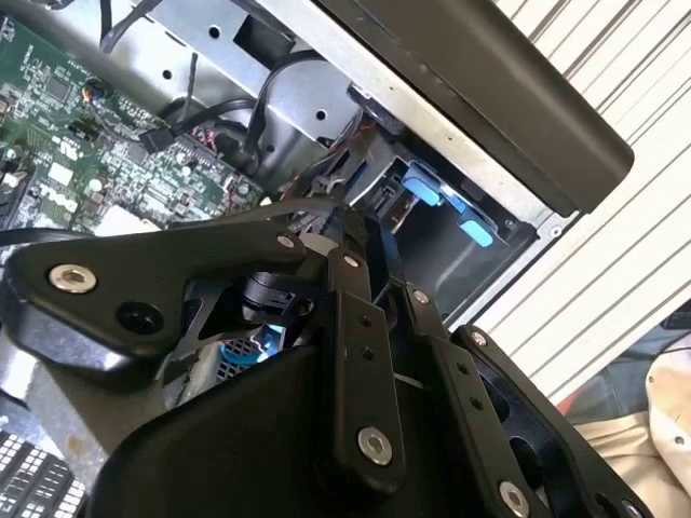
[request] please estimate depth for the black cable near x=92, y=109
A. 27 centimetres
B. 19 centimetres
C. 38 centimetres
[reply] A
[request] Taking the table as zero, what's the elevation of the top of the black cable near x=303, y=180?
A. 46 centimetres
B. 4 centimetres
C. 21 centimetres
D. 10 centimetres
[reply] D
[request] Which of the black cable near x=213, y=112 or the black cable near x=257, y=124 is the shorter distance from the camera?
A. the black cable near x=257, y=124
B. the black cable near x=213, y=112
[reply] A
